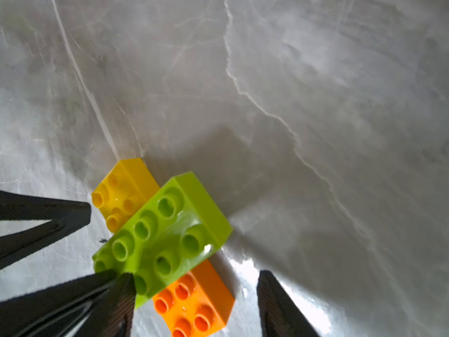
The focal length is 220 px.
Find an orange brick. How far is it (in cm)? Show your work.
Position in the image: (194, 303)
Edges: (167, 325), (225, 286)
Size in the image = √((225 − 167)² + (325 − 286)²) = 70 px
True size ≈ 3.6 cm
Depth = focal length × true size / size in the image = 220 × 3.6 / 70 = 11.3 cm
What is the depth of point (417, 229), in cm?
9.0
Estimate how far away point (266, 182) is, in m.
0.113
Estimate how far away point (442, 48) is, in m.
0.083
